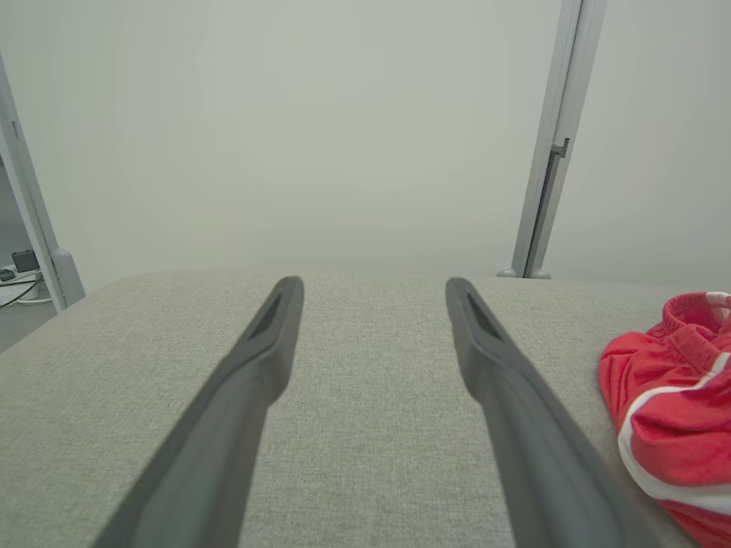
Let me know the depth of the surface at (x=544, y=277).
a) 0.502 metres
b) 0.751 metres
b) 0.751 metres
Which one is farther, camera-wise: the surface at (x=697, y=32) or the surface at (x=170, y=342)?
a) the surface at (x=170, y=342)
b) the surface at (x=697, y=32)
b) the surface at (x=697, y=32)
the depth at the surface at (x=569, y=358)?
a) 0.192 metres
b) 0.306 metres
b) 0.306 metres
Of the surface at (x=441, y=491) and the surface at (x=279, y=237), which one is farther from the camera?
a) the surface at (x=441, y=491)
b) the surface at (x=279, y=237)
b) the surface at (x=279, y=237)
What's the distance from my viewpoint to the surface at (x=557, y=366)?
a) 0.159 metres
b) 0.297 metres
b) 0.297 metres
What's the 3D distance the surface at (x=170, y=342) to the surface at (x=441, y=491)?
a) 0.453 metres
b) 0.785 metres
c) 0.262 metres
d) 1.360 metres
c) 0.262 metres
